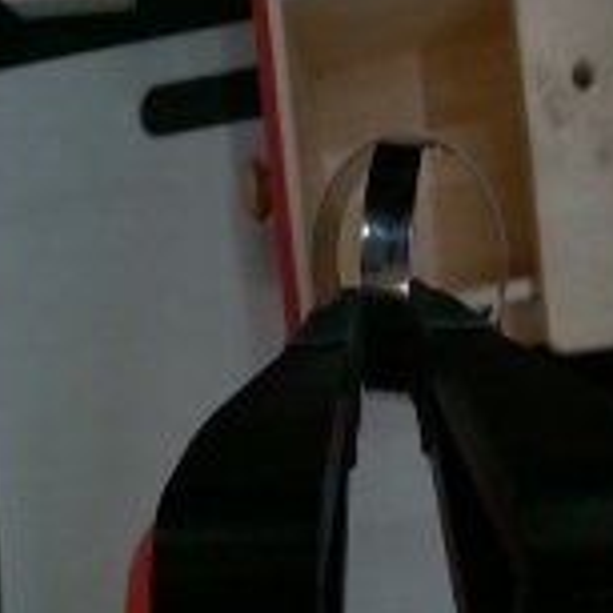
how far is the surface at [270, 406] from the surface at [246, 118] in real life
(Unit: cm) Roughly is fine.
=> I'd say 28 cm.
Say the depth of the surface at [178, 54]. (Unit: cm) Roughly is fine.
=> I'd say 36 cm.
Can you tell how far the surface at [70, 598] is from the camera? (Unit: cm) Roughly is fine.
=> Close to 36 cm.
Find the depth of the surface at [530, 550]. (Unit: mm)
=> Around 71 mm.
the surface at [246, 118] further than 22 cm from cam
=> yes
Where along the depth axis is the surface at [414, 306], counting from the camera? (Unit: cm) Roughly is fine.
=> It's about 13 cm away.
